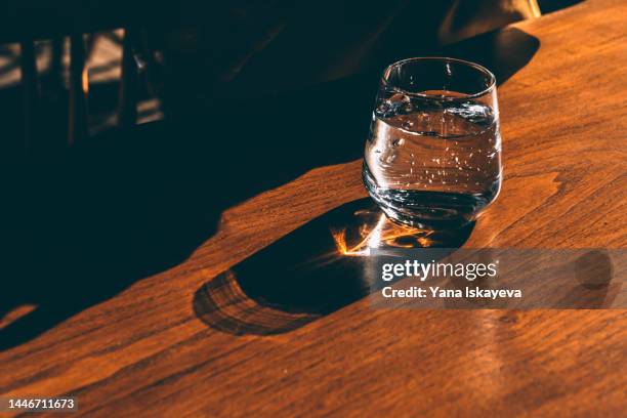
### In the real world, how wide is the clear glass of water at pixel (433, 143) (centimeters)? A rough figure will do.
8

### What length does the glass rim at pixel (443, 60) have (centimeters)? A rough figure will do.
7

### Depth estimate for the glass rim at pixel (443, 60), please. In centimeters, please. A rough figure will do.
71

